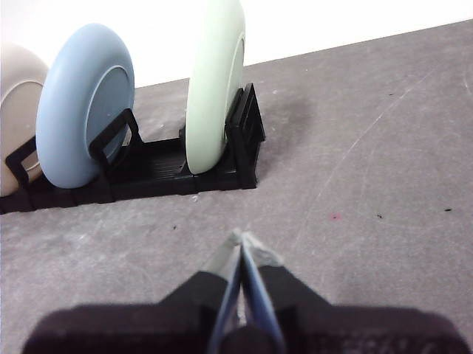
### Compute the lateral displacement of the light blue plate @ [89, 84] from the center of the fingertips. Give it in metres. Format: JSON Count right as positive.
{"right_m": -0.153}

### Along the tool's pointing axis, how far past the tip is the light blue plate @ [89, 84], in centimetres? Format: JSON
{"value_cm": 23.3}

